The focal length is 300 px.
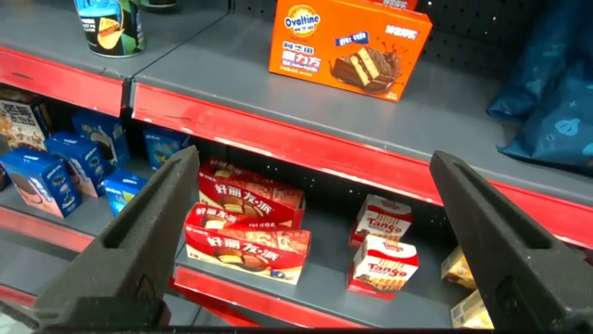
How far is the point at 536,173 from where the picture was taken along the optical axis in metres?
0.322

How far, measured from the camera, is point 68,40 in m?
0.367

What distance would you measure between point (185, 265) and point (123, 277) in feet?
1.948

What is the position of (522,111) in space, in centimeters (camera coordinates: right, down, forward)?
(30.3, -7.5, 39.8)

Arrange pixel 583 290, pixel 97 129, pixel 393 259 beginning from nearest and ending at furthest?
pixel 583 290, pixel 393 259, pixel 97 129

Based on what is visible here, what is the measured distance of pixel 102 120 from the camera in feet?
2.187

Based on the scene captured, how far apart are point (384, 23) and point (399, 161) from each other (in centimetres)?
15.4

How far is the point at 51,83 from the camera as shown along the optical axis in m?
0.341

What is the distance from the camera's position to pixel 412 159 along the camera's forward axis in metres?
0.313

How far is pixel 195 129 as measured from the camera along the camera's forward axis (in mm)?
329

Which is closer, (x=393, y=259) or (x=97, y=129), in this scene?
(x=393, y=259)

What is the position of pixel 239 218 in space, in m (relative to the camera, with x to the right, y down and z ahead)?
(-0.106, 0.096, 0.572)

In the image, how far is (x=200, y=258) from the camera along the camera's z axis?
2.014 ft

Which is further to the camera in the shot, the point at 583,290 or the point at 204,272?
the point at 204,272

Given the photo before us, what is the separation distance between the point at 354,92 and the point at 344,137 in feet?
0.324

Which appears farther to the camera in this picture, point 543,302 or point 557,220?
point 557,220

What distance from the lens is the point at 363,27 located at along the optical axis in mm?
336

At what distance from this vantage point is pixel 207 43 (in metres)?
0.427

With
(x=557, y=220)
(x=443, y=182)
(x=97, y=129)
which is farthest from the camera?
(x=97, y=129)

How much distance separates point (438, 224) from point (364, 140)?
61.9 cm

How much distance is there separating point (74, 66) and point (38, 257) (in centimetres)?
84.6

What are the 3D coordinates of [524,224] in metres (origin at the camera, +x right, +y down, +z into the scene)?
(0.064, 0.016, 0.083)

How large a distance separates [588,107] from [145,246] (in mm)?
395
